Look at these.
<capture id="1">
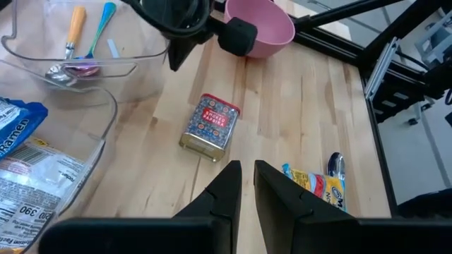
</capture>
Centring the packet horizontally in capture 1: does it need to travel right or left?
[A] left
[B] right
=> A
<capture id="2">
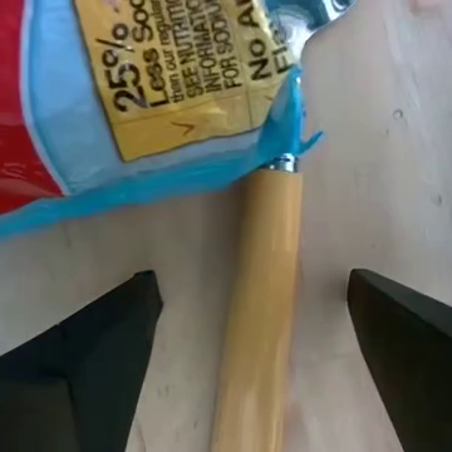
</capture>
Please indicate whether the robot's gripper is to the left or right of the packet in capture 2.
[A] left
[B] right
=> B
